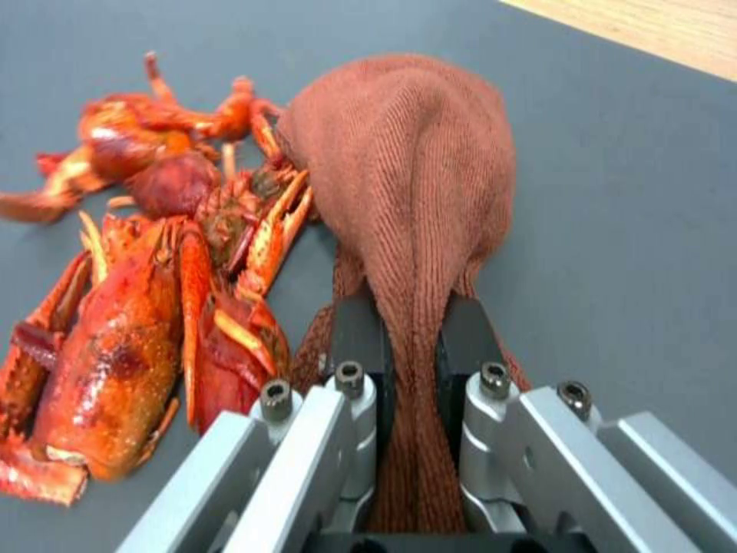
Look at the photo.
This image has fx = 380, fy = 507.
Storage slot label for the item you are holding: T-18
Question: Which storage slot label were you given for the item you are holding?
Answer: The storage slot label is T-18.

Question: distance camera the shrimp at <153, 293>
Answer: I'd estimate 138 millimeters.

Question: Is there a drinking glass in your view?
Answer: No, there is no drinking glass in view.

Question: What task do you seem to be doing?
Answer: Picking up or moving a cloth.

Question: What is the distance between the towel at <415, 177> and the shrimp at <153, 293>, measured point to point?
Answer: Estimated: 101 millimeters.

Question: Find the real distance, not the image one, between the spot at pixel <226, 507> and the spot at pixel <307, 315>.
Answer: It's about 97 millimeters.

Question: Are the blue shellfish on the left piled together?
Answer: The shellfish on the left are piled together, but they are orange-red, not blue.

